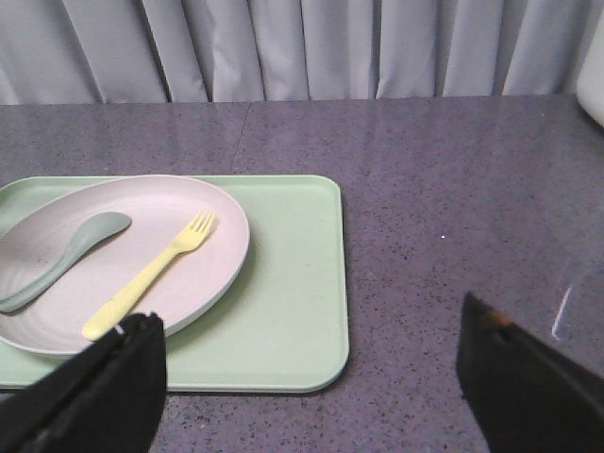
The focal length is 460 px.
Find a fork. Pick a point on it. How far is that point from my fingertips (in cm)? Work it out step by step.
Where the fingertips would meet: at (310, 343), depth ≈ 11.7 cm
Fork: at (198, 230), depth ≈ 45.0 cm
Ahead = object depth - fingertip depth = 45.0 - 11.7 = 33.3 cm
Right of the fingertips ≈ -10.0 cm
Down from the fingertips ≈ -1.7 cm
Total distance = sqrt(ahead^2 + right^2 + down^2) = sqrt(33.3^2 + (-10.0)^2 + (-1.7)^2) = 34.8 cm
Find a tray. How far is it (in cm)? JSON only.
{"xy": [274, 337], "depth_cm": 35.6}
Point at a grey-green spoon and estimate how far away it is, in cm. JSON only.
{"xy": [101, 226], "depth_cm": 44.6}
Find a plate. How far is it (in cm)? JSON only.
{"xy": [162, 203], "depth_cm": 48.3}
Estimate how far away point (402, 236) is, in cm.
44.8
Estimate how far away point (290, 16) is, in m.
0.64
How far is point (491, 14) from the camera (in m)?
0.63
